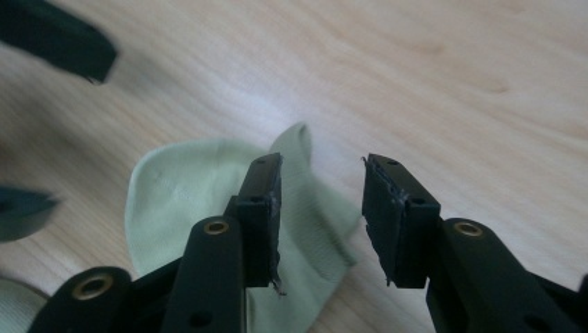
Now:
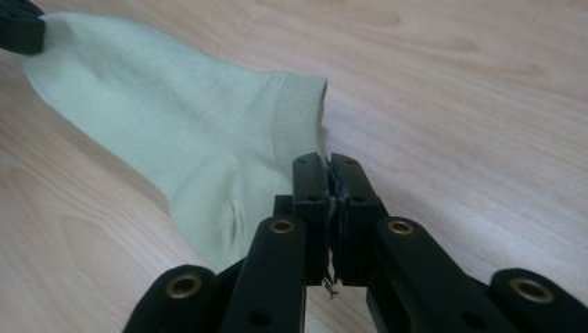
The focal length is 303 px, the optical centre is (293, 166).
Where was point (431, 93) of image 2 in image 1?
[552, 187]
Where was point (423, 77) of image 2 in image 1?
[540, 164]
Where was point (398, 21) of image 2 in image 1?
[505, 90]
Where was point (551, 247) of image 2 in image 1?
out of view
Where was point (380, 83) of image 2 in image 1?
[492, 166]
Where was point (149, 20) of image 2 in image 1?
[192, 31]
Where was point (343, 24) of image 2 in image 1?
[441, 82]
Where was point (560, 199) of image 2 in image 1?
out of view
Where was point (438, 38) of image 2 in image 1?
[552, 118]
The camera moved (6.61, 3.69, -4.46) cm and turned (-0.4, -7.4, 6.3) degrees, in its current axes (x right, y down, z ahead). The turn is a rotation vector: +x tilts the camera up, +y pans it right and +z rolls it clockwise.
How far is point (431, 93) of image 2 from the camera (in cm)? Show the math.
Match in image 1: (552, 187)
Lens distortion: small
With the camera's turn undone = (552, 187) rotated by (0.4, 7.4, -6.3) degrees = (629, 153)
Parallax in x = 629 - 431 = 198 px
Pixels from centre = 629 - 293 = 336 px
Depth = (focal length * move right - pixels from centre * move ahead) / parallax = (303 * 6.61 - 336 * (-4.46)) / 198 = (2002.83 - (-1498.56)) / 198 = 3501.39 / 198 = 17.7 cm
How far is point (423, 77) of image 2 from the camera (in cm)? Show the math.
Match in image 1: (540, 164)
Lens distortion: small
With the camera's turn undone = (540, 164) rotated by (0.4, 7.4, -6.3) degrees = (611, 129)
Parallax in x = 611 - 423 = 188 px
Pixels from centre = 611 - 293 = 318 px
Depth = (focal length * move right - pixels from centre * move ahead) / parallax = (303 * 6.61 - 318 * (-4.46)) / 188 = (2002.83 - (-1418.28)) / 188 = 3421.11 / 188 = 18.2 cm
